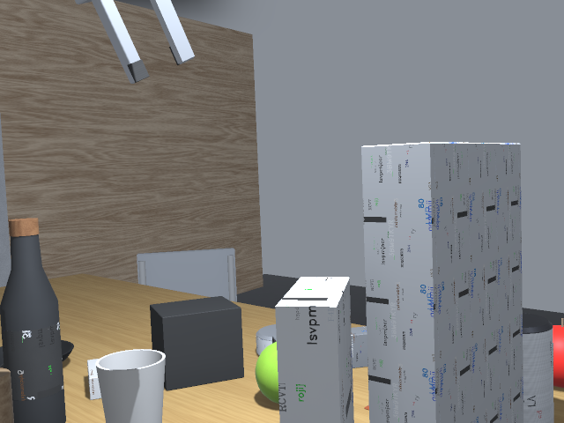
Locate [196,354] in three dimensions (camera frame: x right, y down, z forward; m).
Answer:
(-0.109, 0.184, 0.781)

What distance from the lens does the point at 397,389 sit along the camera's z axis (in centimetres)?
43.7

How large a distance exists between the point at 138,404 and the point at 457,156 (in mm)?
363

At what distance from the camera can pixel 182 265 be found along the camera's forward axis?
2633 mm

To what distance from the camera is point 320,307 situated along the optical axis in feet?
1.264

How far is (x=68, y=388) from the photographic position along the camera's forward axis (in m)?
0.792

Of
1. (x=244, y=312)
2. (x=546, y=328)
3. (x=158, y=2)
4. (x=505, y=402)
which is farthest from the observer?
(x=244, y=312)

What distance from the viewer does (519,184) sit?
551 mm

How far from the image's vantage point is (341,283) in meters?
0.455

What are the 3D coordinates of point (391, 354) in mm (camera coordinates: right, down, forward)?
(78, 103, 437)

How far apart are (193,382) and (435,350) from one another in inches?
17.39

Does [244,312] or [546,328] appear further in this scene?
[244,312]

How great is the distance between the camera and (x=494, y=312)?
0.507m

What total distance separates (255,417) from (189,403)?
9.4 cm

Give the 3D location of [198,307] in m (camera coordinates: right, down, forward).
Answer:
(-0.110, 0.128, 0.806)

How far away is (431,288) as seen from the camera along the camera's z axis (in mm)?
414

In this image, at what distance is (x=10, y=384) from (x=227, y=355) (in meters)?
0.281

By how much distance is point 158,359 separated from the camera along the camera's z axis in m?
0.611

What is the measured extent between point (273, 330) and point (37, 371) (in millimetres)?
360

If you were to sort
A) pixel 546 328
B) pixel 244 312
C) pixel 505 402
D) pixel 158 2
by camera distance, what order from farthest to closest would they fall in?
pixel 244 312 → pixel 546 328 → pixel 505 402 → pixel 158 2

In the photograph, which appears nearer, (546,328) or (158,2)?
(158,2)

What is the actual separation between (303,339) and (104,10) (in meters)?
0.294
